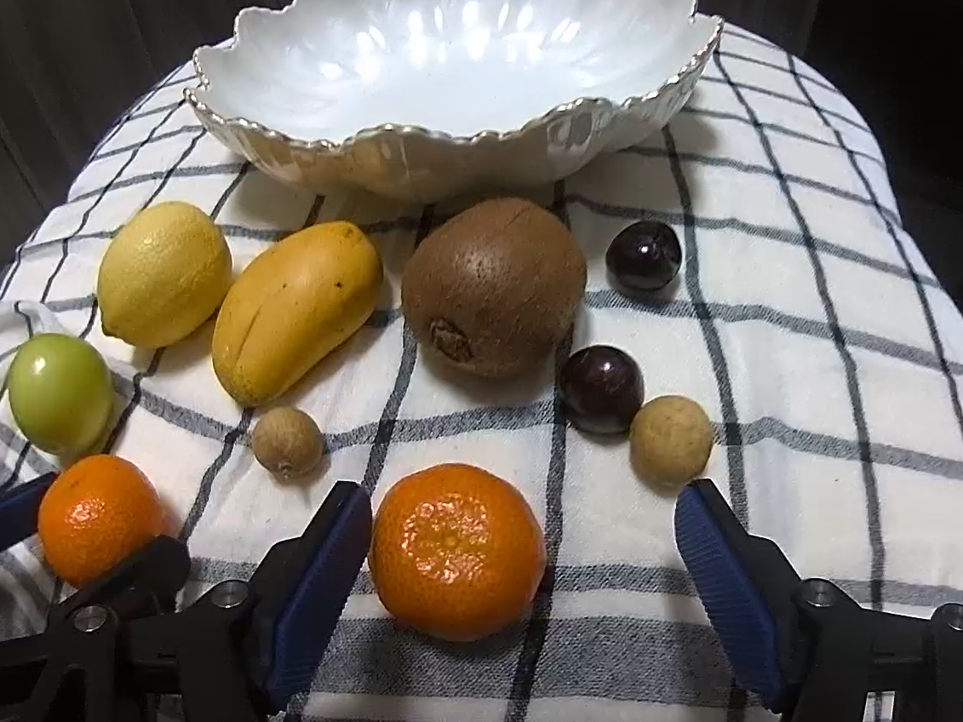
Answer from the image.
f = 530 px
If someone slid the brown kiwi over to the white bowl seen at (478,66), would it travel up or down in the frame? Up.
Based on the image, is the brown kiwi more than 1 in across? Yes.
For the white bowl seen at (478,66) to reach the brown kiwi, which depth direction relative to the camera is needed: farther or closer? Closer.
